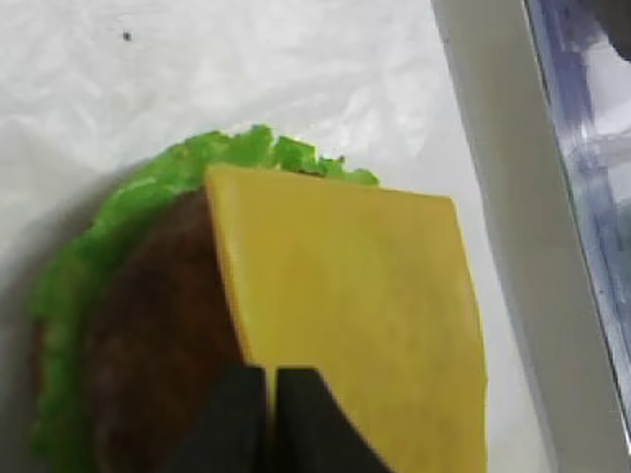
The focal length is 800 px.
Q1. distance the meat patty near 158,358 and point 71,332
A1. Approximately 2.2 cm.

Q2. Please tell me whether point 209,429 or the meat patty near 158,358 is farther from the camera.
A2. The meat patty near 158,358.

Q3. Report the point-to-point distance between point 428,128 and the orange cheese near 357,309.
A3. Approximately 10.7 cm.

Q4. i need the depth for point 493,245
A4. Approximately 27.2 cm.

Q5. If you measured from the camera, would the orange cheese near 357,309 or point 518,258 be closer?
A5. The orange cheese near 357,309.

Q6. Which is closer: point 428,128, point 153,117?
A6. Point 153,117.

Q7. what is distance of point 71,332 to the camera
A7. Approximately 15.7 cm.

